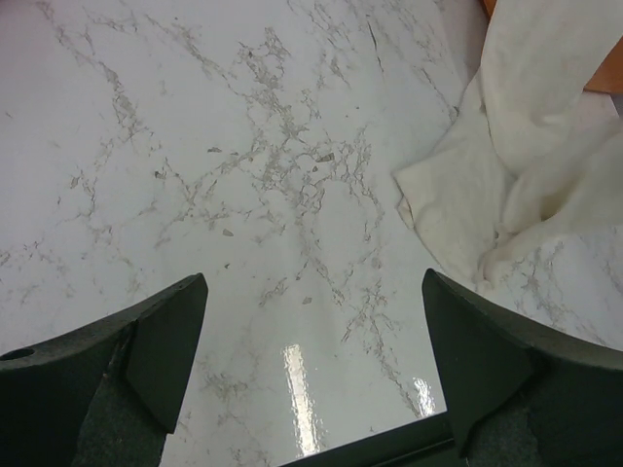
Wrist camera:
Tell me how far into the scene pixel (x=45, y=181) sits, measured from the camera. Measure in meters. 0.333 m
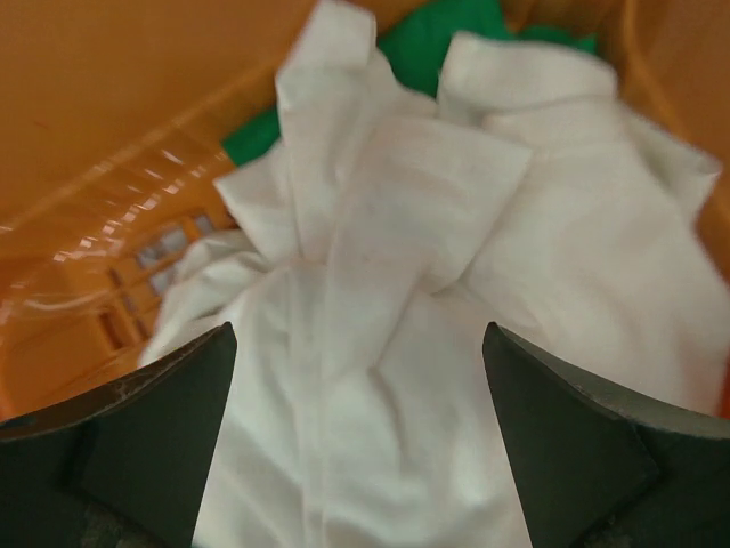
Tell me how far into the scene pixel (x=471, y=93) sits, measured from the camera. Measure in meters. 0.181 m
